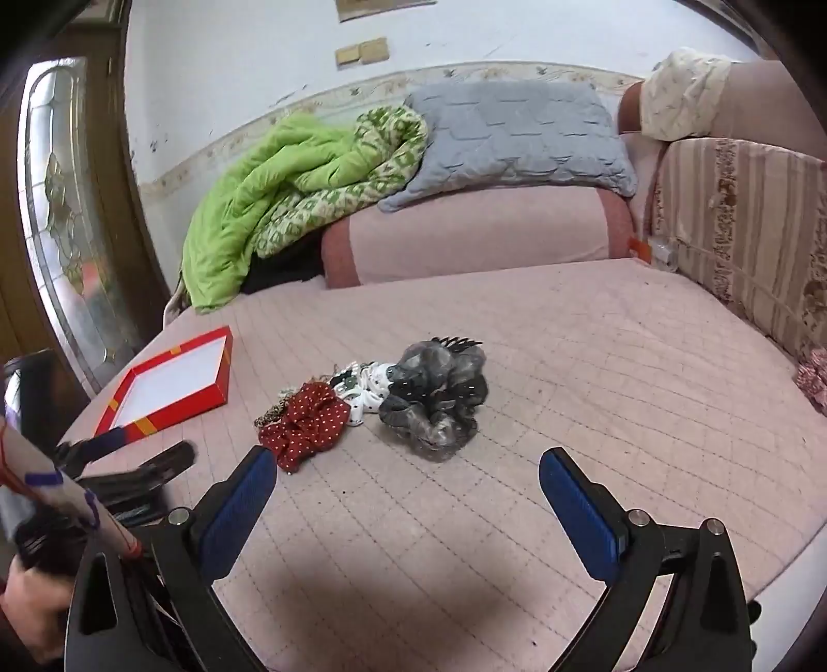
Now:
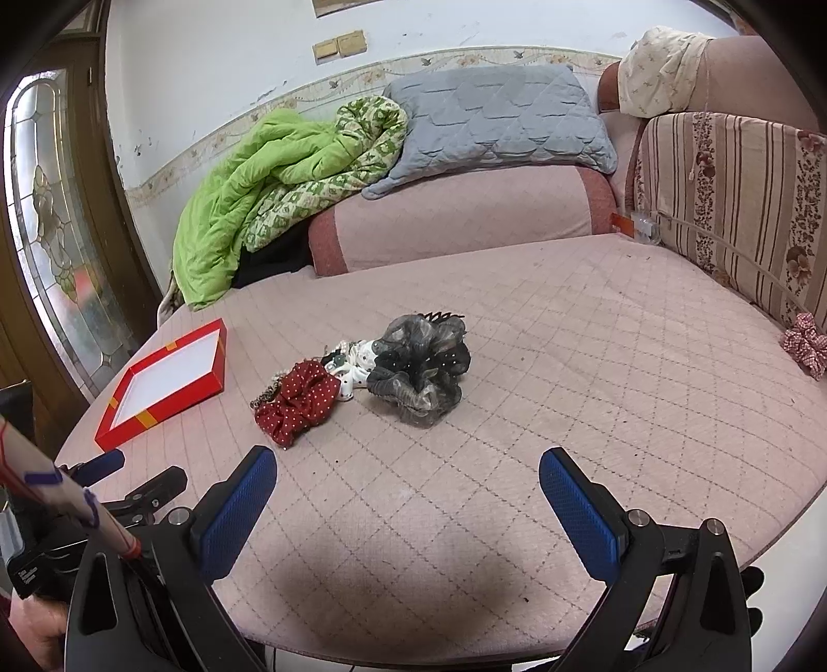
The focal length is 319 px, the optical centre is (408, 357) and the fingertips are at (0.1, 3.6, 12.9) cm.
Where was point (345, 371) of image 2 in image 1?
[355, 394]
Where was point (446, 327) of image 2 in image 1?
[466, 357]
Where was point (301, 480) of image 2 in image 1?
[305, 509]
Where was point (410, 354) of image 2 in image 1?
[427, 384]
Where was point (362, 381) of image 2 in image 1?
[373, 407]
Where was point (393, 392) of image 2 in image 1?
[407, 424]
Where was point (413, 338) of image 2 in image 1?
[430, 367]
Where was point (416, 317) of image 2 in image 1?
[433, 343]
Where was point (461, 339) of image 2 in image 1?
[480, 370]
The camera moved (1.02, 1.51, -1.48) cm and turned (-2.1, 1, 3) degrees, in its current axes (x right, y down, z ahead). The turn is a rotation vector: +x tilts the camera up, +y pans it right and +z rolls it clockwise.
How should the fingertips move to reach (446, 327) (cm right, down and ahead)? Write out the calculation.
In image 1: (466, 357)
Lens distortion: small
Corrected for the turn = (466, 357) rotated by (2.1, -1, -3) degrees = (460, 342)
Disparity in y = 342 - 327 = 15 px
Pixels from centre = 342 - 357 = -15 px
Depth = (focal length · move down - pixels from centre · move ahead) / disparity = (319 · 1.51 - (-15) · (-1.48)) / 15 = (481.69 - 22.2) / 15 = 459.49 / 15 = 30.6 cm
Right of the camera = (x - centre x) · depth / focal length = (446 - 408) · 30.6 / 319 = 3.6 cm
Down from the camera = (y - centre y) · depth / focal length = (327 - 357) · 30.6 / 319 = -2.9 cm
From the fingertips = (right, down, depth) - fingertips = (3.6, -2.9, 30.6) - (0.1, 3.6, 12.9) = (3.5, -6.5, 17.7) cm
Between the fingers? no
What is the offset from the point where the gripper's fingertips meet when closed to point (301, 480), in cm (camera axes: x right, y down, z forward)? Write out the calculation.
In image 1: (305, 509)
Lens distortion: too large to triangulate
Depth by eye ≈ 24.9 cm
Right of the camera ≈ -9.2 cm
Down from the camera ≈ 10.6 cm
From the fingertips = (right, down, depth) - fingertips = (-9.2, 10.6, 24.9) - (0.1, 3.6, 12.9) = (-9.3, 7.0, 12.0) cm
Between the fingers? no
